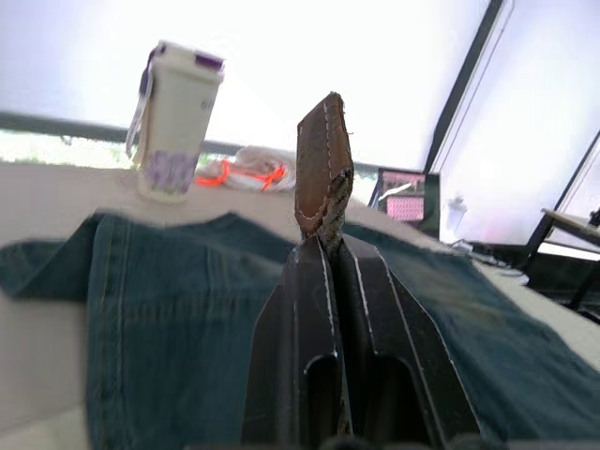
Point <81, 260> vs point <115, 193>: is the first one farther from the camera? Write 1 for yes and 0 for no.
0

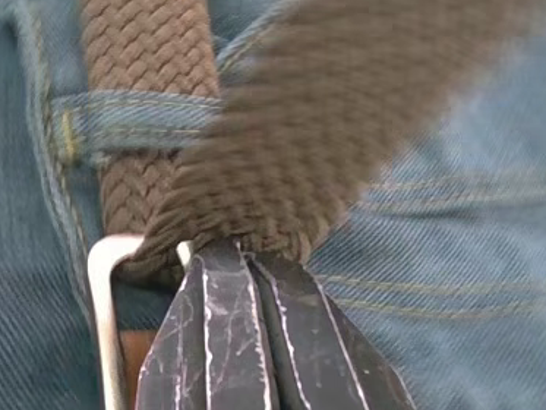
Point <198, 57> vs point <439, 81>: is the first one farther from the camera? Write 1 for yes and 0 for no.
1

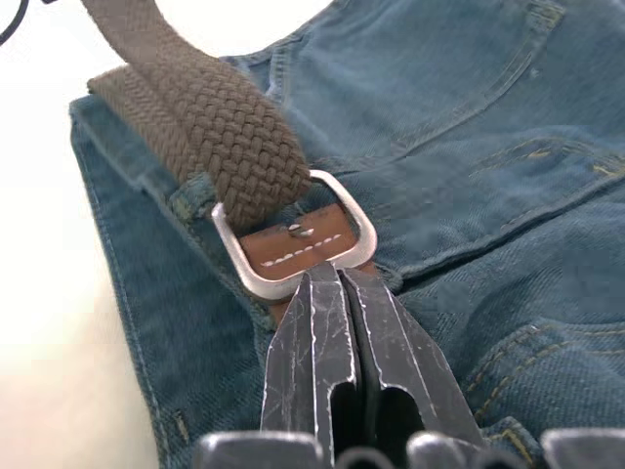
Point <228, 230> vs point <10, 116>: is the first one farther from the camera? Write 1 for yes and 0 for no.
0

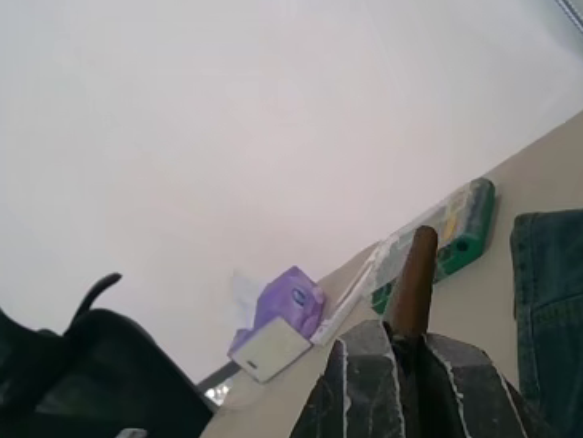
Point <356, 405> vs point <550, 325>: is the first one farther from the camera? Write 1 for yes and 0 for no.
0

